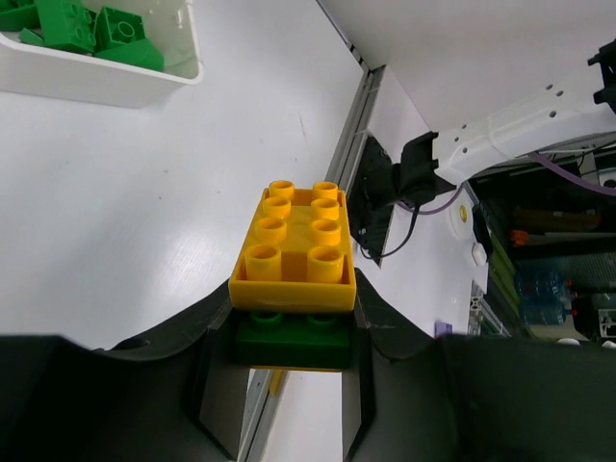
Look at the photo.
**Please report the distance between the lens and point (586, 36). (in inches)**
23.6

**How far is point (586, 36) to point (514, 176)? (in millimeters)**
3668

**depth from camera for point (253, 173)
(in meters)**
0.460

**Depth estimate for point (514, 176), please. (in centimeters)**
385.1

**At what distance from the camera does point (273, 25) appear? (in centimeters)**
52.6

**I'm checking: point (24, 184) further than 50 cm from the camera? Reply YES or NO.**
NO

